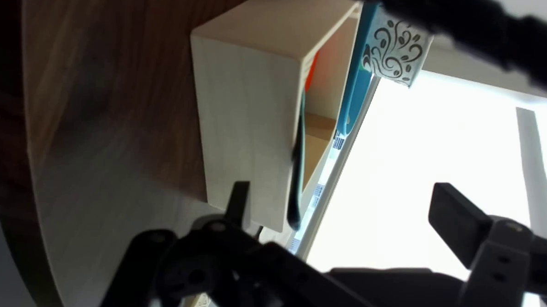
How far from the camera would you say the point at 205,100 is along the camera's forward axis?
0.19 m

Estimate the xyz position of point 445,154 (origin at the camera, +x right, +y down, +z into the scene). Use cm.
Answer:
(73.6, 0.3, 143.4)

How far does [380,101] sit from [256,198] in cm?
155.2

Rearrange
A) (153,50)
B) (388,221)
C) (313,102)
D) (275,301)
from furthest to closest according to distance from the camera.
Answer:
(388,221) > (313,102) > (153,50) > (275,301)

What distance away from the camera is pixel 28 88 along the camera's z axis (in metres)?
0.11

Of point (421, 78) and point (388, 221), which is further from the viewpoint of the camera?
point (421, 78)

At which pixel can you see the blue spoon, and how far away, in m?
[297, 178], 0.199 m

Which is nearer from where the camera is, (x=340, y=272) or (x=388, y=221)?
(x=340, y=272)

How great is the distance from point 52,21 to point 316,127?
0.24 metres

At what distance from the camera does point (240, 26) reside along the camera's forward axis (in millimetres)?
181

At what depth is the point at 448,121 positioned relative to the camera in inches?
61.93

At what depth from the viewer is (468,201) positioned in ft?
0.44

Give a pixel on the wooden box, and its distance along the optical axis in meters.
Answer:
(244, 123), 0.191 meters

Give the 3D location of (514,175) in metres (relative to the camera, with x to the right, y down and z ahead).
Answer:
(0.990, 0.090, 1.375)

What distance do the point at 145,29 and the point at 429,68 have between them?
1856 mm

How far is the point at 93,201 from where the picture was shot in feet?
0.48

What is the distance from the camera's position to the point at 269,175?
0.21 metres

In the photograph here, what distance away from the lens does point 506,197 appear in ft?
4.22

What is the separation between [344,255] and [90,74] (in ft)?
3.39
